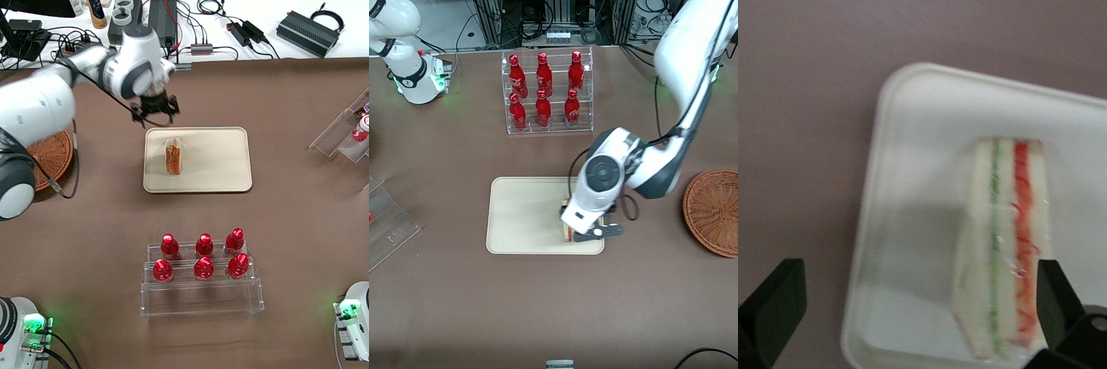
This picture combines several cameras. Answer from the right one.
The sandwich seen at (1000,248) sits 250 millimeters from the camera.
The estimate for the length of the sandwich seen at (1000,248) is 145 millimeters.
